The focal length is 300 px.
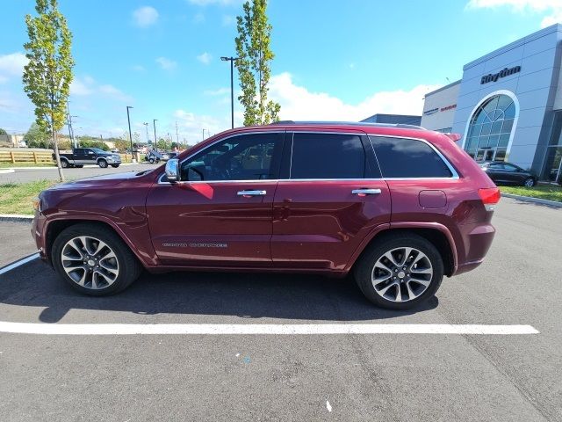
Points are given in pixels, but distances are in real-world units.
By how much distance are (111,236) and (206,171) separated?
1259 millimetres

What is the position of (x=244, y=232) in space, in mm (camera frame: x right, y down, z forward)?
(-373, 220, 3107)

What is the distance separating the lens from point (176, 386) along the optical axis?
2.19m

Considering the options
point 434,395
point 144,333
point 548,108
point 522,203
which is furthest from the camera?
point 548,108

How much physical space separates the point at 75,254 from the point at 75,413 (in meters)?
1.90

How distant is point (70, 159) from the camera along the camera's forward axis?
1077 inches

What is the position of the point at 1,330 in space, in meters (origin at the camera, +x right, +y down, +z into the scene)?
(-2.59, 1.10, 2.81)

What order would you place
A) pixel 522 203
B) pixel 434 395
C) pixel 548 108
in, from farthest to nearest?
pixel 548 108
pixel 522 203
pixel 434 395

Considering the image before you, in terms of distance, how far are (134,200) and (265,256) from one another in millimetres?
1478

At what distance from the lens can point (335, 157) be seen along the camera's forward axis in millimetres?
3121

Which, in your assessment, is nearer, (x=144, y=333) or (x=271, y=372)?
(x=271, y=372)

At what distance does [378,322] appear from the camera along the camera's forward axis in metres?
3.03

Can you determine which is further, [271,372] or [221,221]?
[221,221]

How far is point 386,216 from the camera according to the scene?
298cm

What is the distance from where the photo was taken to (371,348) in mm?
2633

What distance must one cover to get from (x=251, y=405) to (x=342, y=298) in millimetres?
1705

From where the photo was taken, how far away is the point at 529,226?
24.6ft

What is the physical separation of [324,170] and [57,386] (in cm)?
280

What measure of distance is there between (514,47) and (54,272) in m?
30.8

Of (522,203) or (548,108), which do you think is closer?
(522,203)

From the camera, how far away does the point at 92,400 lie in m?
2.06

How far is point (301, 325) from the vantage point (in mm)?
2945

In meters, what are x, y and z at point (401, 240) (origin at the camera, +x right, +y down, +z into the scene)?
(1.22, 0.30, 3.07)
